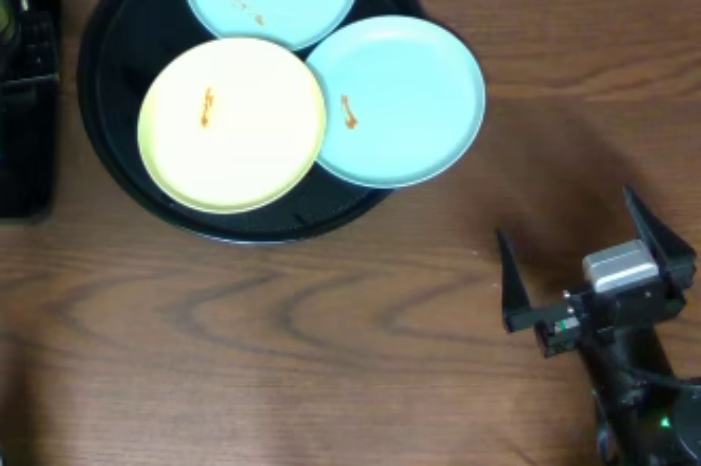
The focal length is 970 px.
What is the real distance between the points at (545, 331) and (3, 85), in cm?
46.3
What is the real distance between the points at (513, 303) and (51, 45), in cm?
42.0
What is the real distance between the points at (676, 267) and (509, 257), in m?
0.116
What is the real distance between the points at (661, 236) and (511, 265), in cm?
10.7
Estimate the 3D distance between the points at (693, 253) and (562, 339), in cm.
11.1
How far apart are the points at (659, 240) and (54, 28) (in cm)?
50.1
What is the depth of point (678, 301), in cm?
67.7
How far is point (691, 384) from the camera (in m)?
0.598
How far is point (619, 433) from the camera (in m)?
0.676
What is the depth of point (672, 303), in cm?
67.7
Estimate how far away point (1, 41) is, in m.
0.753
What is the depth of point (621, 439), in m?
0.675
